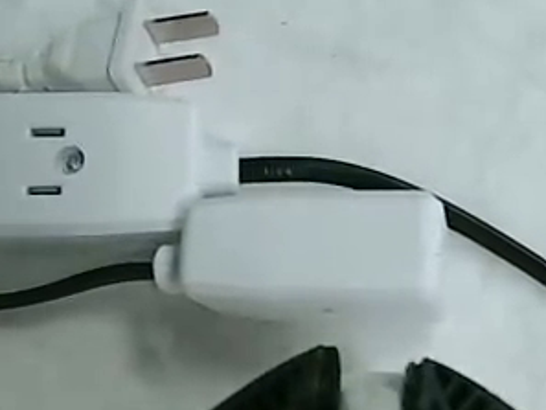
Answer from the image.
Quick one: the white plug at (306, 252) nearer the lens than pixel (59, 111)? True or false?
True
